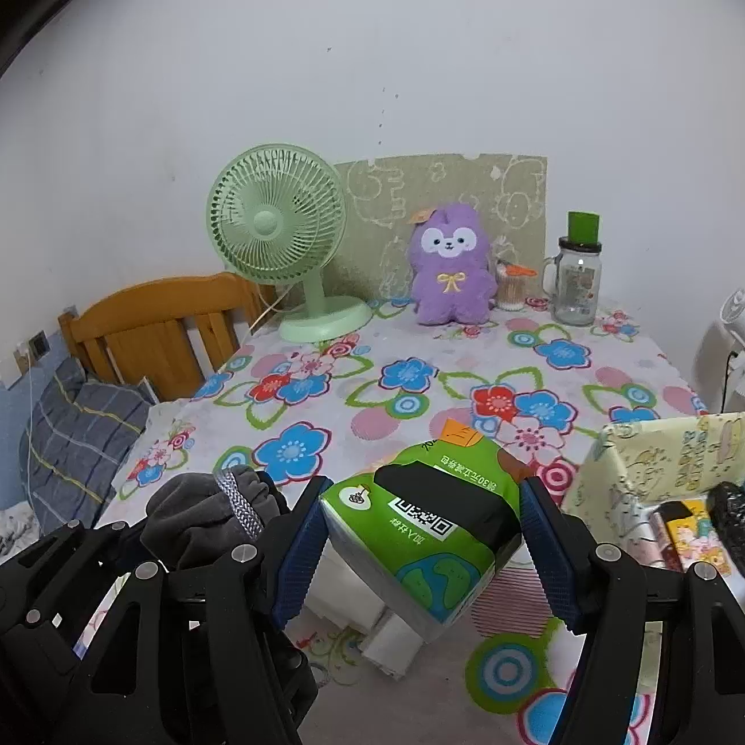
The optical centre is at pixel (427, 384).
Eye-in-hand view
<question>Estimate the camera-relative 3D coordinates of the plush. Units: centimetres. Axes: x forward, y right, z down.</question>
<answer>53.4, 3.8, -23.0</answer>
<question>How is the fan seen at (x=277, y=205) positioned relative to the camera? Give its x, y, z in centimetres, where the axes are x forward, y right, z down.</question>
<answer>38.9, -19.5, -24.7</answer>
